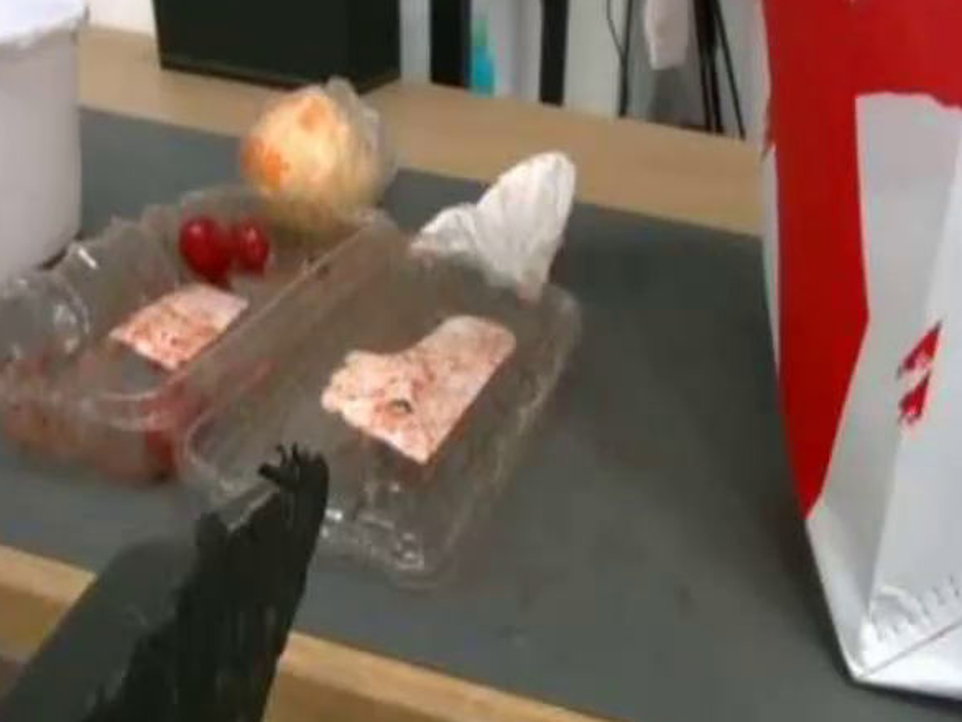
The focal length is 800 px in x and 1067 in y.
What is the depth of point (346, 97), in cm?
49.7
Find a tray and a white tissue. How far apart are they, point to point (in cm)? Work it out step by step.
Tray: pixel (28, 346), depth ≈ 31.9 cm
White tissue: pixel (510, 231), depth ≈ 47.5 cm
Offset across the image ≈ 19.0 cm
Depth offset = 47.5 - 31.9 = 15.6 cm
Straight-line distance = √(offset across the image² + depth offset²) = √(19.0² + 15.6²) = 24.6 cm
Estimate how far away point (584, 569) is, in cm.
29.7
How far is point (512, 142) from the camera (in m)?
0.706
